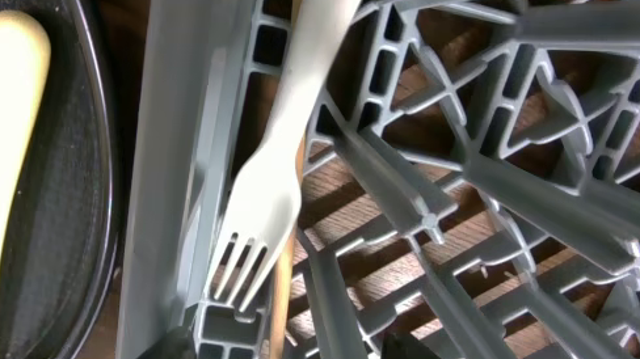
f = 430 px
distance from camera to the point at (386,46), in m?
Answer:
Its depth is about 0.149 m.
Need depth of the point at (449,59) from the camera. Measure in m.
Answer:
0.163 m.
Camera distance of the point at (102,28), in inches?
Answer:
Looks like 5.9 in.
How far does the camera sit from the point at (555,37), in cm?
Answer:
Roughly 13.8 cm.
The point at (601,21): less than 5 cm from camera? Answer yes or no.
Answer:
no
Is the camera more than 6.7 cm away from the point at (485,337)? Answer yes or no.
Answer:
yes
